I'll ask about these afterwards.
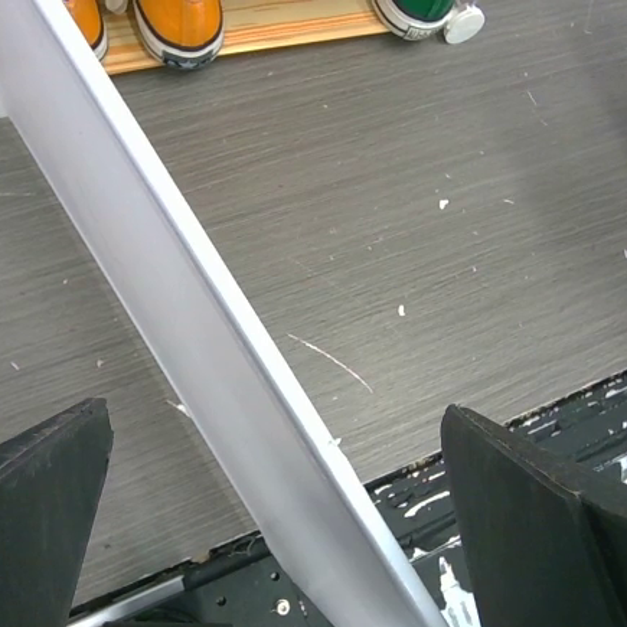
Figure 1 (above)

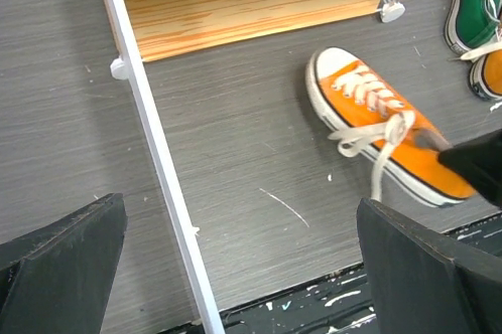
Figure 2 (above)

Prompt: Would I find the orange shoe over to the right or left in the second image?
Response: right

